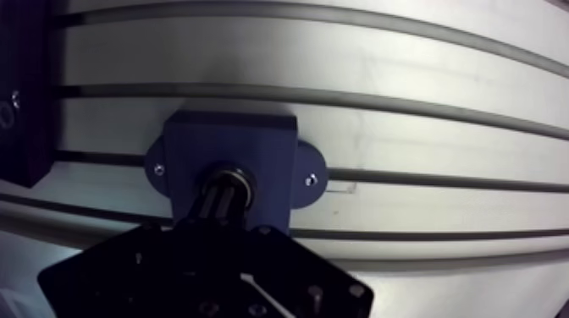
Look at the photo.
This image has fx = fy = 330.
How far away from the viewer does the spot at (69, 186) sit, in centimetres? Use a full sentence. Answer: From the viewpoint of this photo, the spot at (69, 186) is 22.1 cm away.
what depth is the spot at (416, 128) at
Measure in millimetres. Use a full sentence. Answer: Relative to the camera, the spot at (416, 128) sits at a depth of 195 mm.
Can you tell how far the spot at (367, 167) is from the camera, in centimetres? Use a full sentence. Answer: The z-distance from the camera to the spot at (367, 167) is 20.7 cm.
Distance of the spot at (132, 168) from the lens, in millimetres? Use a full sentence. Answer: Seen from the camera, the spot at (132, 168) lies at a depth of 212 mm.
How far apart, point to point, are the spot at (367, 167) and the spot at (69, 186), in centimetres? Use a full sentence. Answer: Going straight from the spot at (367, 167) to the spot at (69, 186) covers 22.8 cm.
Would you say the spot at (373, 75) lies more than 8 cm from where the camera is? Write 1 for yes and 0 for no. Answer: 1
